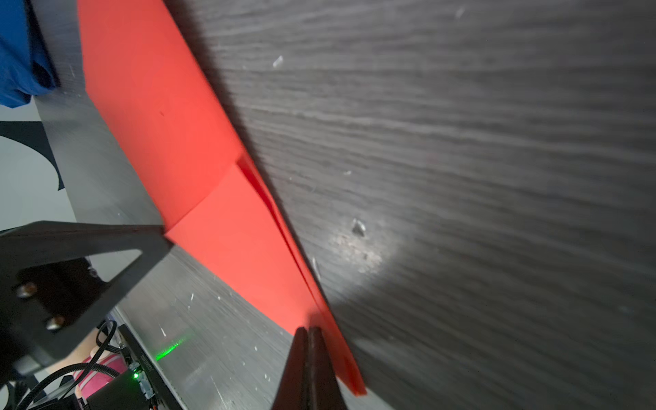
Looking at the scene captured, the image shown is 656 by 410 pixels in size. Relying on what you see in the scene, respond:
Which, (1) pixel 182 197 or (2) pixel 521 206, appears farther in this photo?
(1) pixel 182 197

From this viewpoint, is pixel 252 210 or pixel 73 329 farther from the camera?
pixel 73 329

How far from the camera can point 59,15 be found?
0.523ft

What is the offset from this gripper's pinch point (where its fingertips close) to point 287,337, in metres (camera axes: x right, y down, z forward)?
(-0.012, 0.007, 0.014)

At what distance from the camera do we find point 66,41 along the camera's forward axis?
0.167 meters

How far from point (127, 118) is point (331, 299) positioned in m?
0.146

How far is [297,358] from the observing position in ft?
0.244

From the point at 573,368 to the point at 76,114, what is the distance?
0.343 meters

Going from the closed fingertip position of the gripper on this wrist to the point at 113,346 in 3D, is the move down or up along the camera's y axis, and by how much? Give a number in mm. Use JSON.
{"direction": "down", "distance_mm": 162}

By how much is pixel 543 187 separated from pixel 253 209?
0.274 ft

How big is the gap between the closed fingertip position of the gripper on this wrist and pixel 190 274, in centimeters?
10.3

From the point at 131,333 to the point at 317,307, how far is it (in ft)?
1.414

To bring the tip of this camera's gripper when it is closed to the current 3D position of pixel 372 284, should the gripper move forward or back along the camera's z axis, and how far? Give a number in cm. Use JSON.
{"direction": "back", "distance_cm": 2.2}

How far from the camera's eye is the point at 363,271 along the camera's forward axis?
0.073 m

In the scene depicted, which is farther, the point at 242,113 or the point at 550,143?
the point at 242,113

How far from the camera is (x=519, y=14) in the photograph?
0.129 feet

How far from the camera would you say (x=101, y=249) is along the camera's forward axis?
124mm

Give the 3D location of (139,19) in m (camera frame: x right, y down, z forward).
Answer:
(-0.072, -0.072, 0.094)

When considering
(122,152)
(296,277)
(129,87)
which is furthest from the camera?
(122,152)

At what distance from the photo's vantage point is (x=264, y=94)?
7.4cm

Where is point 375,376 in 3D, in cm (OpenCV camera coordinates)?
(2.2, 5.6, 8.2)

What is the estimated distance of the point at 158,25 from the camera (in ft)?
0.290

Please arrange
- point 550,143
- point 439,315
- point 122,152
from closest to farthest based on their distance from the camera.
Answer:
point 550,143
point 439,315
point 122,152

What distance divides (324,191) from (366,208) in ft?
0.047

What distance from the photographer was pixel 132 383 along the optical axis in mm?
327

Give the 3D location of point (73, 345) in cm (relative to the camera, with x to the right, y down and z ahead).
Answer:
(-13.4, 7.2, 12.7)

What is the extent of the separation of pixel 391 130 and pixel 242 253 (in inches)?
3.19
